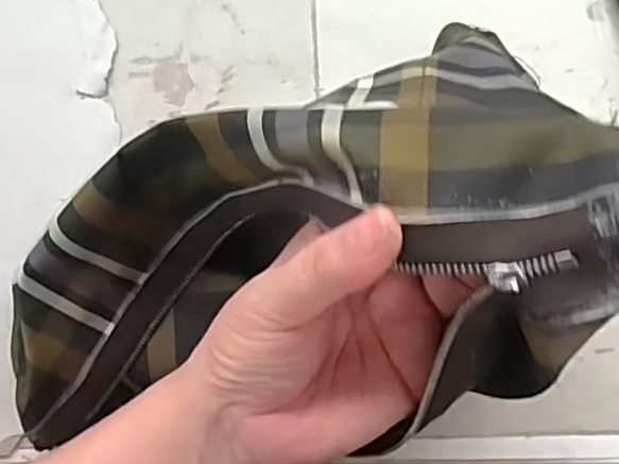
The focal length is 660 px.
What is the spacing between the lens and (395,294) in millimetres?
244

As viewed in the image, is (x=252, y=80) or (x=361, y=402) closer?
(x=361, y=402)

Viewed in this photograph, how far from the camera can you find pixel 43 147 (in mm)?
347

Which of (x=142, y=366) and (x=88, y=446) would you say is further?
(x=142, y=366)

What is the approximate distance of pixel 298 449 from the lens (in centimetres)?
24.1

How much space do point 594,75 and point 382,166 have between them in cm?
24.7

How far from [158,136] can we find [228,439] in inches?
4.54

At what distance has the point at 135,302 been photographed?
29.7cm

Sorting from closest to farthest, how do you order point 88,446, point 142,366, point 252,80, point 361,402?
point 361,402 < point 88,446 < point 142,366 < point 252,80

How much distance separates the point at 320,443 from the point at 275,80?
20.8 cm

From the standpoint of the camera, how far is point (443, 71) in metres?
0.265

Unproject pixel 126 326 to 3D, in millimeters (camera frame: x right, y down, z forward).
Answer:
(-85, 43, 298)

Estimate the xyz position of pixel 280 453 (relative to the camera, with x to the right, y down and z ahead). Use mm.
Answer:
(-12, 80, 243)

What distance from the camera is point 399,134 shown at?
0.201m

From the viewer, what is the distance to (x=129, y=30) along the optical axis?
0.369 meters

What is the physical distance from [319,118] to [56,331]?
0.515ft

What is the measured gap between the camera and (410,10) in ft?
1.274

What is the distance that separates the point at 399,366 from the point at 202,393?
7.3 centimetres

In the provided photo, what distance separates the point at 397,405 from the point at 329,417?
0.083ft

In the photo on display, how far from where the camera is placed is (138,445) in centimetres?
25.7

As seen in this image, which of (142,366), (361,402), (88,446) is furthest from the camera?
(142,366)

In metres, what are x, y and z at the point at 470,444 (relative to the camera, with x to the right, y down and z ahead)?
(0.078, 0.104, 0.343)
